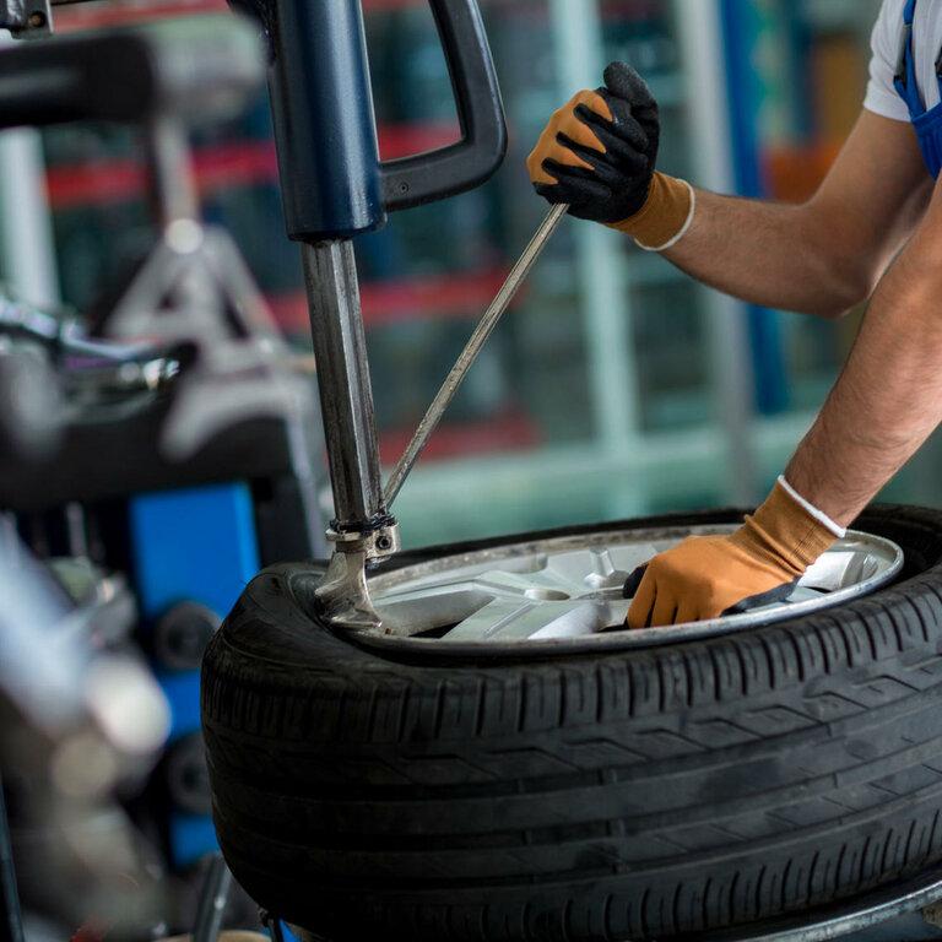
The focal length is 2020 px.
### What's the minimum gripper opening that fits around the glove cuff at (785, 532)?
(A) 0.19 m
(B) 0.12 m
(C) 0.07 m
C

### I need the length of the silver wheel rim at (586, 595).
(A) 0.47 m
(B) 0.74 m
A

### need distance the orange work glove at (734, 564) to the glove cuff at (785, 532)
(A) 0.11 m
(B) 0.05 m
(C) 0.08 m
C

